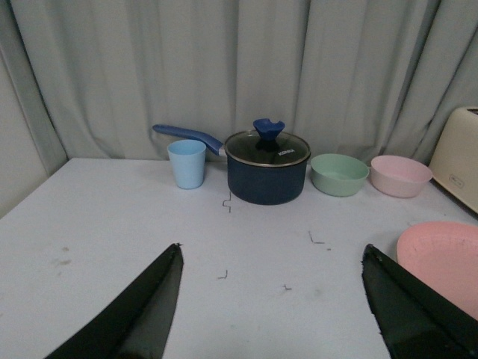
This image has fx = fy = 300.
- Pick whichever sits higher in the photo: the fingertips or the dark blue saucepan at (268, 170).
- the dark blue saucepan at (268, 170)
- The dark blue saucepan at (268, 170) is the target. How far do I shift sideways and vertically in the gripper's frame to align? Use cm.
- right by 4.4cm, down by 17.5cm
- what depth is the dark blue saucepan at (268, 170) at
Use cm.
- roughly 52.7cm
